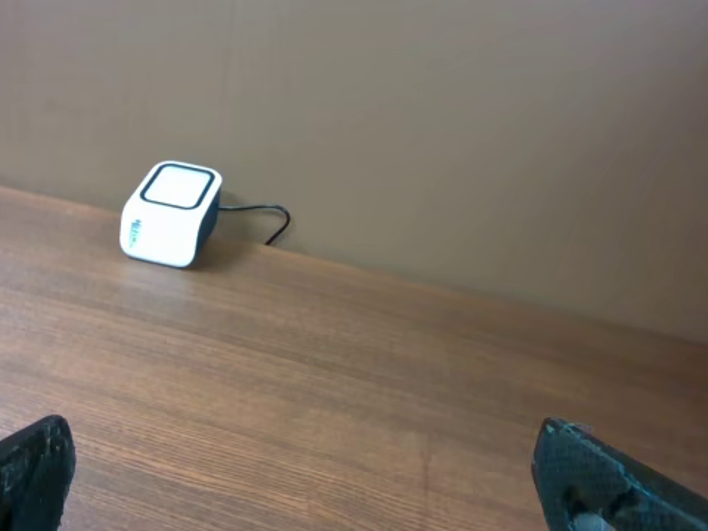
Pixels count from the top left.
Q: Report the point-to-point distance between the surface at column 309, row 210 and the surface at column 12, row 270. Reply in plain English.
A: About 35.1 centimeters apart.
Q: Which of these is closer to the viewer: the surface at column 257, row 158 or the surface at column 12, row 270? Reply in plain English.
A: The surface at column 12, row 270, I think.
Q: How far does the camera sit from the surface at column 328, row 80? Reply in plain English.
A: That's 57.1 centimeters.
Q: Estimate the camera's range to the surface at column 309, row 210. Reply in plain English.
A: Depth: 64.0 centimeters.
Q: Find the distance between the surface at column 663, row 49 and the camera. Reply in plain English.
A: The camera is 54.2 centimeters from the surface at column 663, row 49.
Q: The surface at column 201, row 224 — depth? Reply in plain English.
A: 52.3 centimeters or so.
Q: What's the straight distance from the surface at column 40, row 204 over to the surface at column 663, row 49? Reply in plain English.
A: 76.7 centimeters
